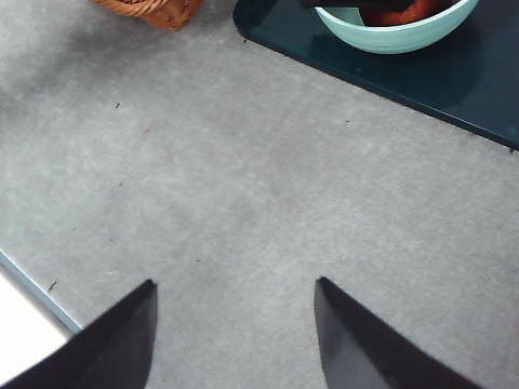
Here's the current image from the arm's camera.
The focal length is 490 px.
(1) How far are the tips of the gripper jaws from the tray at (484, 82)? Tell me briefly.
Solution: 27.2 cm away.
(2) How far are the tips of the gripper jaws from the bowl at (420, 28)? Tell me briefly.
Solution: 23.4 cm away.
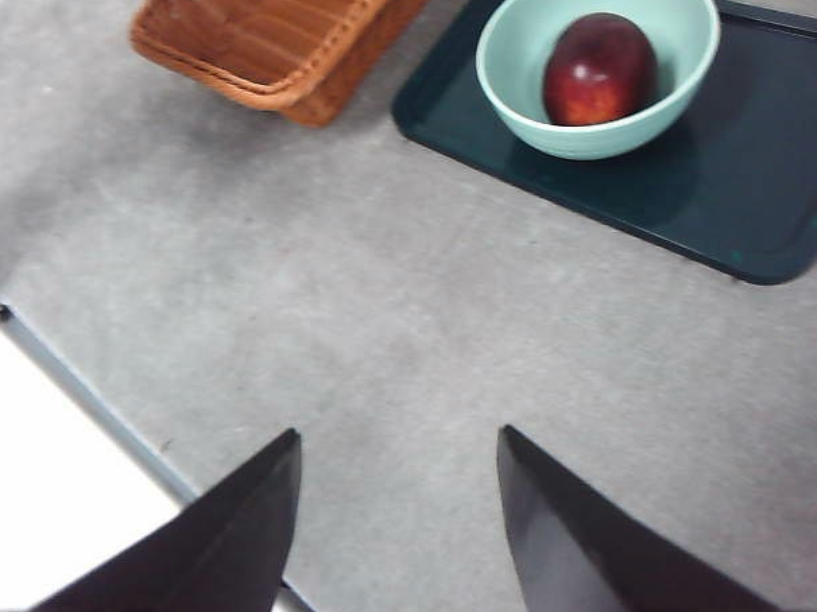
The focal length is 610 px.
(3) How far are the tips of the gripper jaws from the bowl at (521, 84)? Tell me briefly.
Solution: 29.9 cm away.
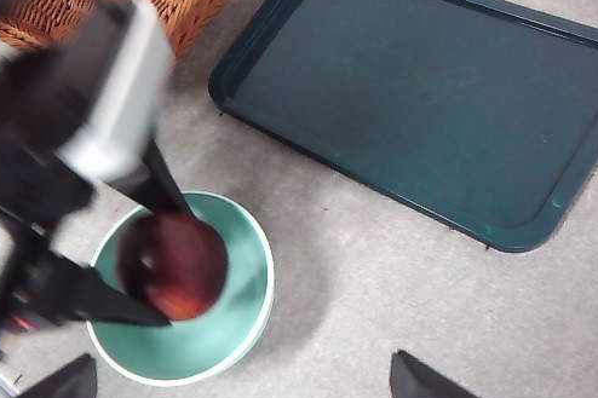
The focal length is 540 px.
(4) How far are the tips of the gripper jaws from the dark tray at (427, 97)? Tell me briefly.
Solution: 31.0 cm away.
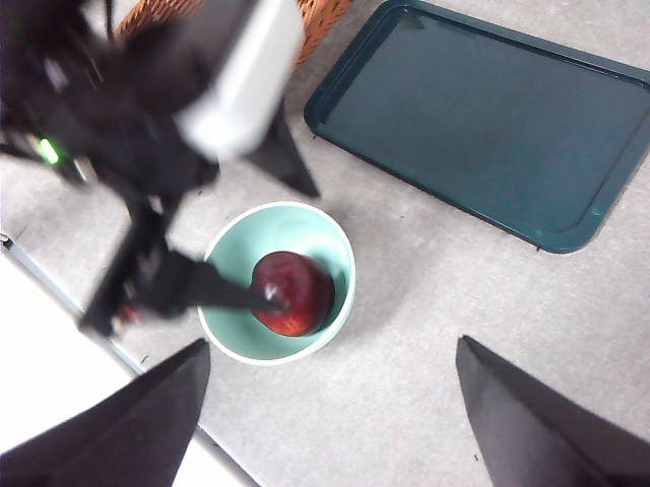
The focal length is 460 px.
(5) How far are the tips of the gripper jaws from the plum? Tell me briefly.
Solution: 19.1 cm away.
